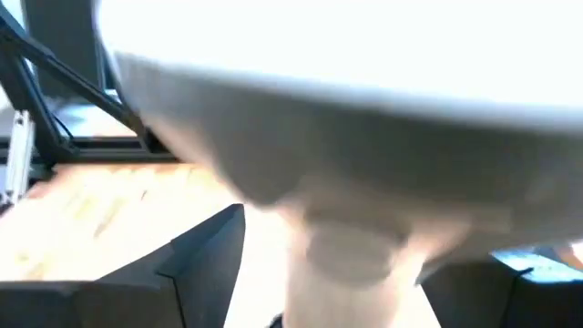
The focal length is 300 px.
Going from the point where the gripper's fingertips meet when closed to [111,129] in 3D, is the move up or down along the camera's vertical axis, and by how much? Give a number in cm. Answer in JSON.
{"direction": "up", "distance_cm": 9.3}

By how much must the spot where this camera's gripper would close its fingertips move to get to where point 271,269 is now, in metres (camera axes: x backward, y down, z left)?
(-0.269, 0.115, 0.043)

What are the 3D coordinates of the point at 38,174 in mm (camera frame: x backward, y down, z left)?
(-496, 16, 436)

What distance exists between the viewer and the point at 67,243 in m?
0.393

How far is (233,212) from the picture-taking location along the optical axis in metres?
0.095

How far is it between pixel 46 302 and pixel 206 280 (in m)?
0.040

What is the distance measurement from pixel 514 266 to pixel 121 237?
45.6cm

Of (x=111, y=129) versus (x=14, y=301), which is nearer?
(x=14, y=301)

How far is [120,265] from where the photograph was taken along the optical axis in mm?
369

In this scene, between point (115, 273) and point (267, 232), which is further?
point (267, 232)

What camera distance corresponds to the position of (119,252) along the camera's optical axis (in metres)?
0.386

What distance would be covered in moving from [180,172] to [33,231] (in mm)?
217

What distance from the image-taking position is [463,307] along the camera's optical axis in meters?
0.073

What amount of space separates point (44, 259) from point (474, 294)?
480mm

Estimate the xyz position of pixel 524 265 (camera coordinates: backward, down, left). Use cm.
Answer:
(-6.1, 2.1, -4.7)

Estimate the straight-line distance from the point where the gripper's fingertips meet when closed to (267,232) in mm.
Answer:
331

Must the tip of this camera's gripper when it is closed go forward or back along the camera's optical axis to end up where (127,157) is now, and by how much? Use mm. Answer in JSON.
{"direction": "forward", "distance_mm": 441}

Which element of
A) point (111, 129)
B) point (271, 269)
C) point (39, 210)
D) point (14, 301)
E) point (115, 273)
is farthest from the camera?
point (111, 129)

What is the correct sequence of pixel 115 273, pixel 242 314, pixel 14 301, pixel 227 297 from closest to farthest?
pixel 14 301
pixel 115 273
pixel 227 297
pixel 242 314

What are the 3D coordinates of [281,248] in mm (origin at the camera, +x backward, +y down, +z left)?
(-408, 114, 21)

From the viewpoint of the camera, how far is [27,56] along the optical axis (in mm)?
444

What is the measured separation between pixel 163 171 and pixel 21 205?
0.206 meters

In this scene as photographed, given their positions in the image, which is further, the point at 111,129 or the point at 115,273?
the point at 111,129

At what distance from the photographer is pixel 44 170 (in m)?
0.505

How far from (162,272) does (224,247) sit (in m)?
0.025

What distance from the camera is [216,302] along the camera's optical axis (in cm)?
7.9

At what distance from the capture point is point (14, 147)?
0.471 metres
